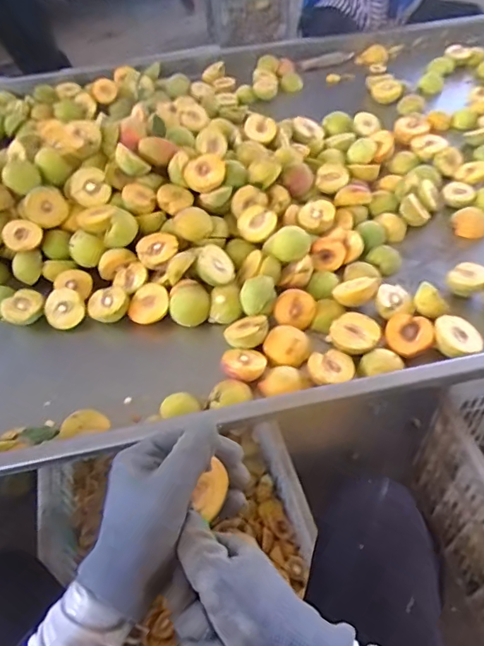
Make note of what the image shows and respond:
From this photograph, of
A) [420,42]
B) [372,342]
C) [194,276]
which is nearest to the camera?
[372,342]

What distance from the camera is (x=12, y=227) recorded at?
0.799 meters

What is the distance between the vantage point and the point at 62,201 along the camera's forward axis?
0.842 meters

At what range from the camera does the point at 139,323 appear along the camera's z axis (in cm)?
74.5

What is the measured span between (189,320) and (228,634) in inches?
19.16

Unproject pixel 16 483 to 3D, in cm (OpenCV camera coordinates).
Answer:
(-43.5, 31.1, 95.9)

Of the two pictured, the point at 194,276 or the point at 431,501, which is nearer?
the point at 194,276

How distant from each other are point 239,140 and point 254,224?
0.222 meters

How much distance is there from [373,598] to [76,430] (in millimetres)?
381

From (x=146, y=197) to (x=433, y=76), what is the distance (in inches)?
32.07

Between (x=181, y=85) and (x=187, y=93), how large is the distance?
26mm

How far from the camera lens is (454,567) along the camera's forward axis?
0.871 metres

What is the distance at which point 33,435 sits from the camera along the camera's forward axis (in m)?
0.615

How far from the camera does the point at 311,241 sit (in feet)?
2.564

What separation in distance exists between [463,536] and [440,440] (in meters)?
0.161

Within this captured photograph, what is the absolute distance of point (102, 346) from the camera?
0.757 meters

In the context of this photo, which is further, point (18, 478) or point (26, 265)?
point (18, 478)

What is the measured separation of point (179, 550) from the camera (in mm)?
331

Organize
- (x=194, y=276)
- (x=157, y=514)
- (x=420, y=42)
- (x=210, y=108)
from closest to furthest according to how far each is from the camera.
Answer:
1. (x=157, y=514)
2. (x=194, y=276)
3. (x=210, y=108)
4. (x=420, y=42)

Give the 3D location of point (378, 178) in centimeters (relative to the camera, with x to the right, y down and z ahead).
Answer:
(25.6, -27.1, 94.7)

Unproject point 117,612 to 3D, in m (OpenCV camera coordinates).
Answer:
(-0.079, 0.184, 0.314)

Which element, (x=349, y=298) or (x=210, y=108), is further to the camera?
(x=210, y=108)

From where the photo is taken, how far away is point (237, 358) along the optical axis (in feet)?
2.189
